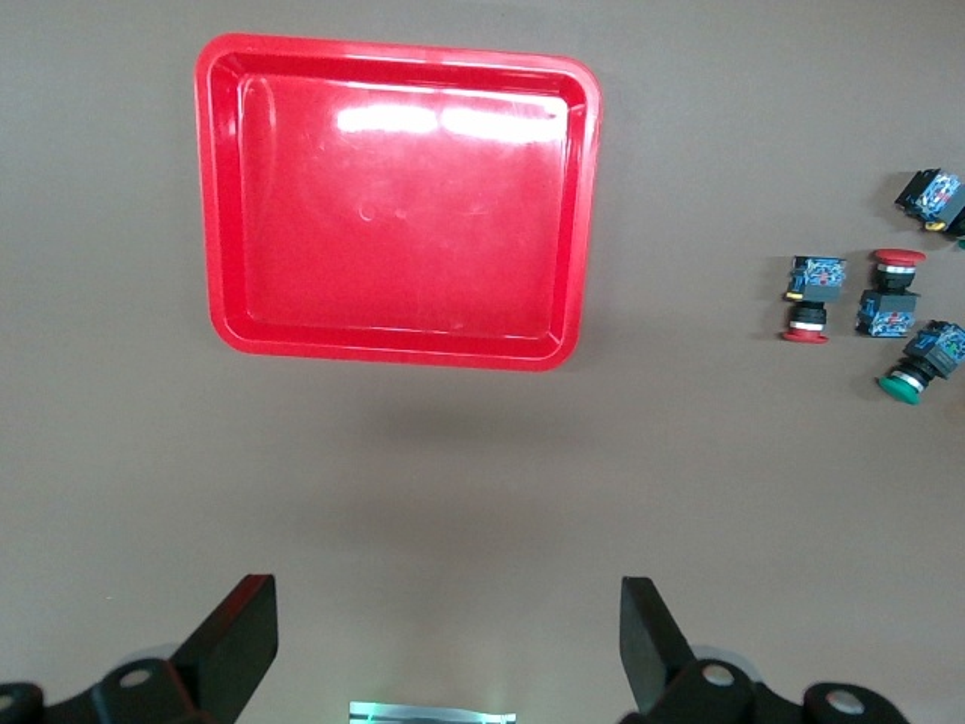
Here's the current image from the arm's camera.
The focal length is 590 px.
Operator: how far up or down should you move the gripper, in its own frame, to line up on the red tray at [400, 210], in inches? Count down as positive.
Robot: -6.8
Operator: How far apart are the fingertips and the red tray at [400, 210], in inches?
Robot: 16.6
